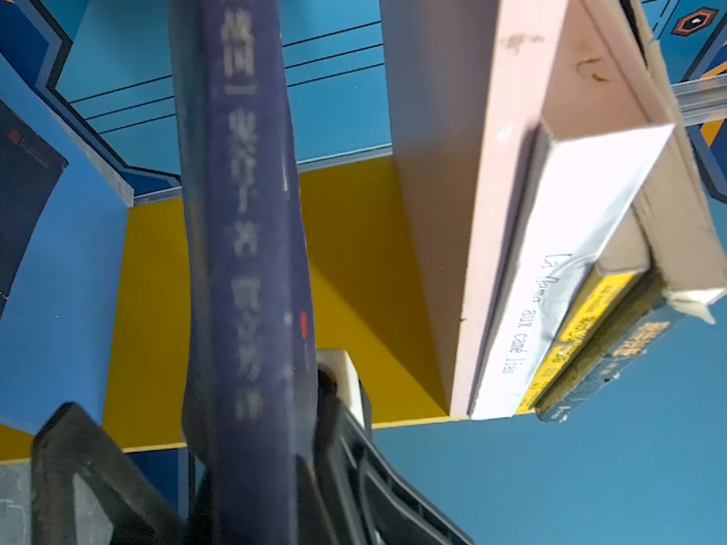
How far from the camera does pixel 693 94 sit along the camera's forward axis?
81.8 cm

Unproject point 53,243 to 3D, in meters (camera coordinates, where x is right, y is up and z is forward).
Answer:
(-0.221, 0.018, 0.342)

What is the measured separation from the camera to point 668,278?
0.174m

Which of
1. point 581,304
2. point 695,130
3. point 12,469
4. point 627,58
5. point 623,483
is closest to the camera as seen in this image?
point 627,58

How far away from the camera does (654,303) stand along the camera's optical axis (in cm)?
18.4

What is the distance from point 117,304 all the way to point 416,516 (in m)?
0.359

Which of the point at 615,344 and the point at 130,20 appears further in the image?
the point at 130,20

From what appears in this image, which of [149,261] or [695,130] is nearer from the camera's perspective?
[149,261]

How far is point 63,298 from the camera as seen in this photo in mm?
350

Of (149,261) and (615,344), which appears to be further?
(149,261)

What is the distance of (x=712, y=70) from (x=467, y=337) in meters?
0.762

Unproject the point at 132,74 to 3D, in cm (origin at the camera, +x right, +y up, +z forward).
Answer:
(-28.2, 22.3, 57.8)

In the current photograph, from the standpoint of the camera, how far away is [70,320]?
35.4cm

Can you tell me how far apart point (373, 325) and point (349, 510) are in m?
0.311

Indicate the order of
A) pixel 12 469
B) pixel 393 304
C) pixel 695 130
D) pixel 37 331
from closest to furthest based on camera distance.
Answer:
pixel 37 331
pixel 393 304
pixel 12 469
pixel 695 130

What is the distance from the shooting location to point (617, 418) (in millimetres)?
738

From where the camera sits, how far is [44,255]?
1.083 ft

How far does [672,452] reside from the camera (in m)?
0.724

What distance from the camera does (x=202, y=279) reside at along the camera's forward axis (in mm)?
57

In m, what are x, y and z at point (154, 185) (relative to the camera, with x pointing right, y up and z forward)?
(-0.347, 0.133, 0.816)

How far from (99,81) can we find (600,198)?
0.608 metres

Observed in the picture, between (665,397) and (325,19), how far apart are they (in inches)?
22.93

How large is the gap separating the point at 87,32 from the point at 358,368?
1.439ft
